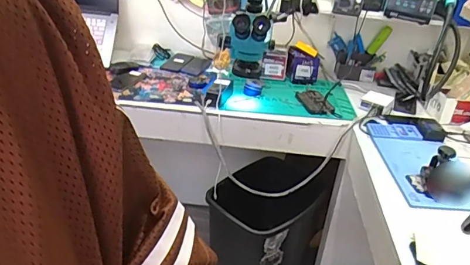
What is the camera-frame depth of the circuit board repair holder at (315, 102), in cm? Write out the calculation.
Edge pixels: (295, 92), (333, 113)
Real size across the line of sight ≈ 14.4 cm
Size in pixels = sqrt((333 - 295)^2 + (113 - 92)^2) = 43 px
Focal length ≈ 430 px
Depth = focal length * real size / size in pixels = 430 * 14.4 / 43 = 144.0 cm
